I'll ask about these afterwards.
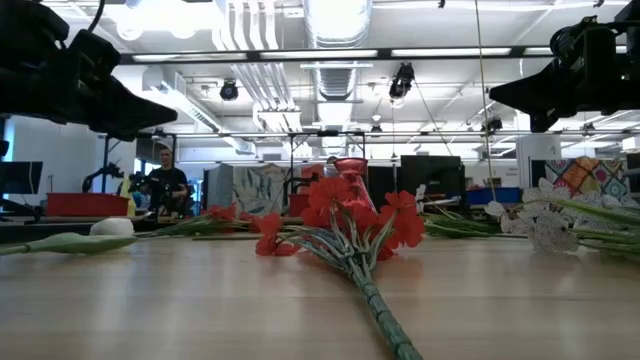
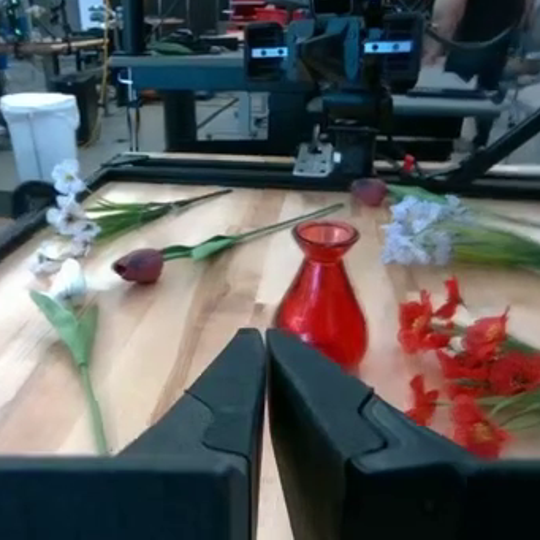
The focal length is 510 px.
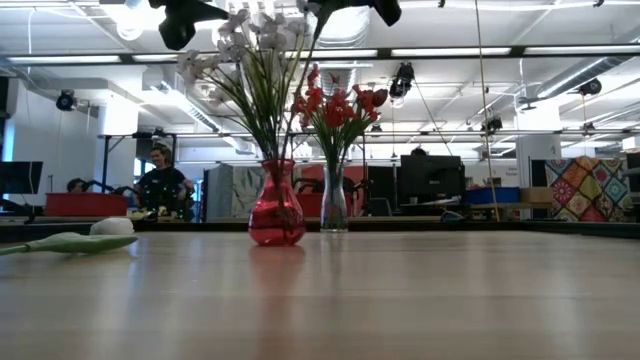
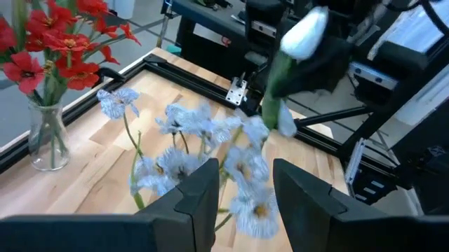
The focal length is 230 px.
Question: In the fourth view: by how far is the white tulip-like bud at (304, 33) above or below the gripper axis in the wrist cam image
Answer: 66 mm up.

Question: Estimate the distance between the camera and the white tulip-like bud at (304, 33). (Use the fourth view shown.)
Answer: 204 mm.

